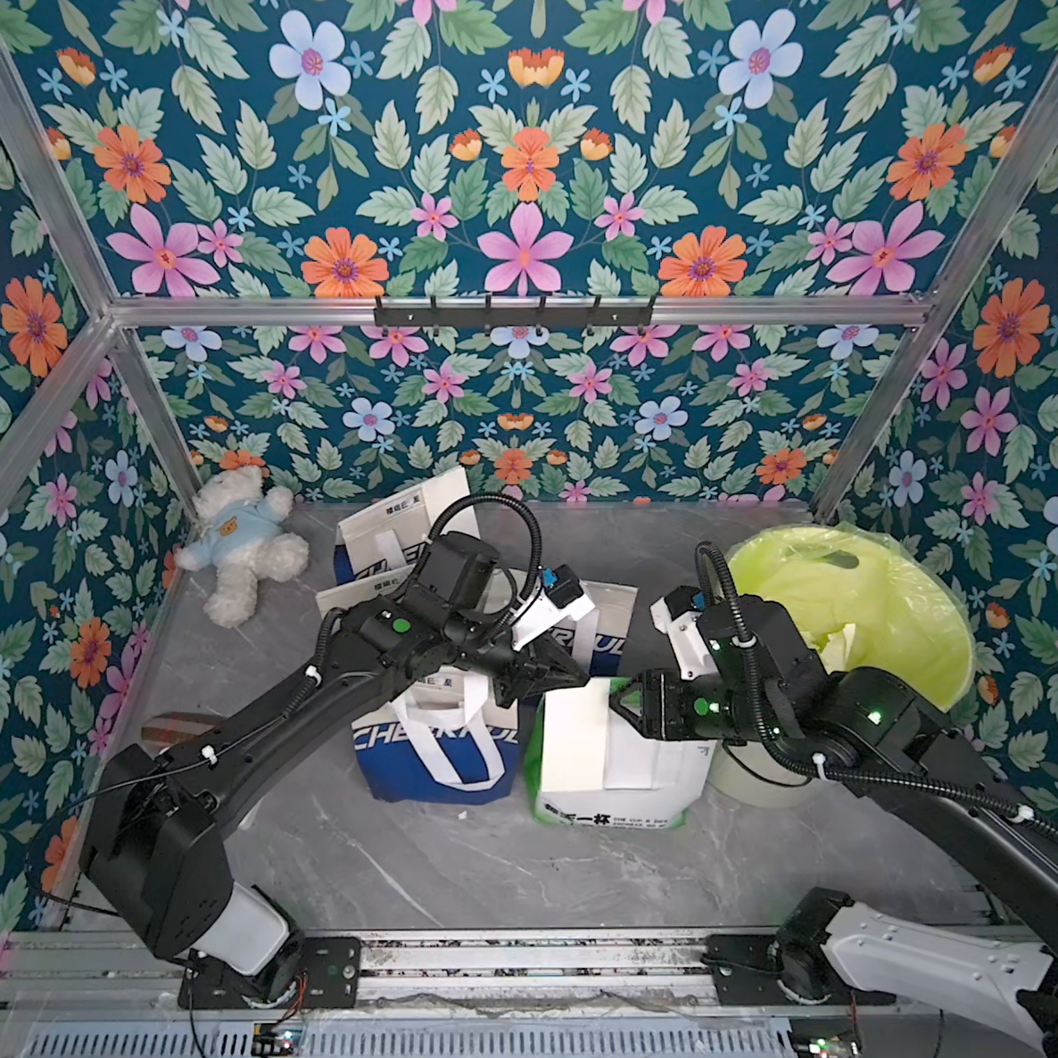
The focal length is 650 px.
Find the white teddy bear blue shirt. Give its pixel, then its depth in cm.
(243, 537), 107.8 cm
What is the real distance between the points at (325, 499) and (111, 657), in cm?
45.7
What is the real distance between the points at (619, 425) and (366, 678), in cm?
76.5
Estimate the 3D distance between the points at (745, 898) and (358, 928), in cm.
47.9
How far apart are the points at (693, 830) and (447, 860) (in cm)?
32.6
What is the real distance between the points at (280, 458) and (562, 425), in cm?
50.8
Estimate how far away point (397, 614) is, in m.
0.585
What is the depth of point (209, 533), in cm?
110.3
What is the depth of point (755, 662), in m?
0.498
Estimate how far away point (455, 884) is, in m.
0.818
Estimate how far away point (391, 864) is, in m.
0.831
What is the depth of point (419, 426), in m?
1.123
